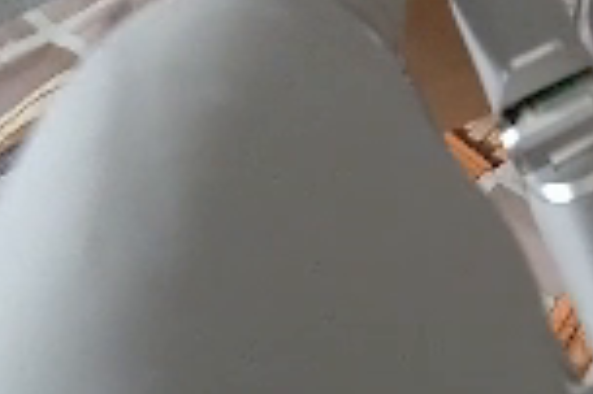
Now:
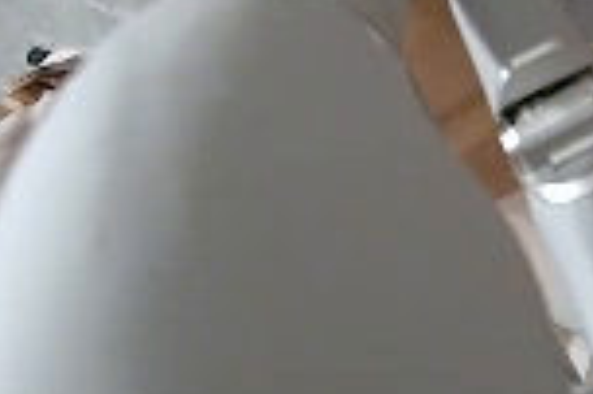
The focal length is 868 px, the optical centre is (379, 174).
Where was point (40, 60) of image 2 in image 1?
out of view
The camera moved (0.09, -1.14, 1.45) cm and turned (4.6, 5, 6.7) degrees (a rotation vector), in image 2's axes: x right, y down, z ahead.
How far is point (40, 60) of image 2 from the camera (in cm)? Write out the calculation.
Same point in image 1: out of view, so can't triangulate
Estimated depth ≈ 101.3 cm
